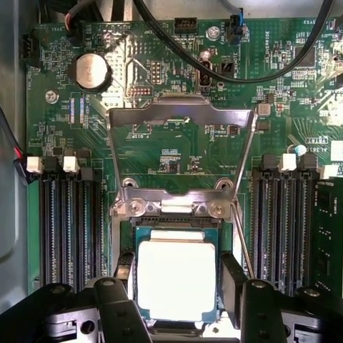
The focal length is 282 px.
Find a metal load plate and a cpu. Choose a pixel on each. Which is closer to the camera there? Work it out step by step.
Metal load plate: pixel (179, 114), depth ≈ 11.1 cm
Cpu: pixel (176, 275), depth ≈ 14.5 cm
Depths: 11.1 < 14.5
Closer: metal load plate
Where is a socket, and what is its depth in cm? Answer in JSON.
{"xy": [174, 222], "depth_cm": 16.0}
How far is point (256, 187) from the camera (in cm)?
16.0
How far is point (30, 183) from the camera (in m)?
0.167
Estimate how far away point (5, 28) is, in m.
0.149
